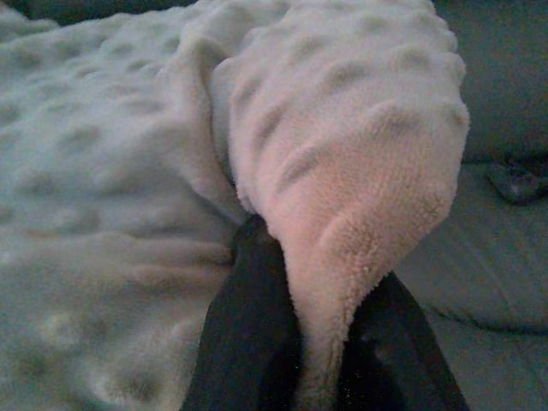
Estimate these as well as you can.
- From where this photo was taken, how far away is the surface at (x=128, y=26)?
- About 16 cm.
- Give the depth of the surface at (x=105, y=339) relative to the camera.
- About 7 cm.
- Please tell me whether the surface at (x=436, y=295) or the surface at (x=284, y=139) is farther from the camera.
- The surface at (x=436, y=295).
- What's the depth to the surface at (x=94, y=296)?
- About 7 cm.
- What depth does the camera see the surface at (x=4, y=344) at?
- About 7 cm.
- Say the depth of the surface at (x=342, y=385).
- About 6 cm.
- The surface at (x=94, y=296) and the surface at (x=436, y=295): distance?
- About 42 cm.
